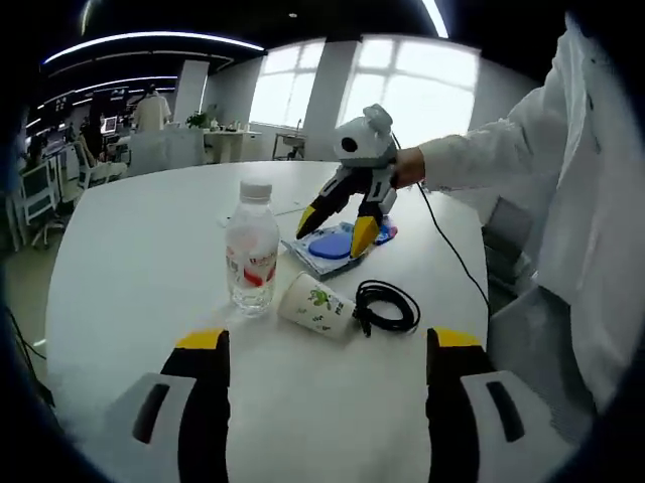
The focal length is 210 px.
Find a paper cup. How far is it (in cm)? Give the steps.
Pixel: (309, 304)
Edges: (286, 290), (348, 328)
Apparent span = √((348 − 286)² + (328 − 290)²) = 73 px
Actual span ≈ 8.6 cm
Distance from the camera = focal length × actual span ÷ apparent span = 210 × 8.6 ÷ 73 = 24.7 cm
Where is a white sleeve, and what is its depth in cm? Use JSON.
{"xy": [489, 161], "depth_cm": 23.7}
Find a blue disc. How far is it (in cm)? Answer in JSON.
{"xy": [333, 247], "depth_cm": 44.5}
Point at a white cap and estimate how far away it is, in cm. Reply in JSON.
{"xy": [254, 190], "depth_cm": 18.6}
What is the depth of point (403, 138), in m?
2.305
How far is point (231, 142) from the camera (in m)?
3.141
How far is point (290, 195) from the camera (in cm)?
69.5
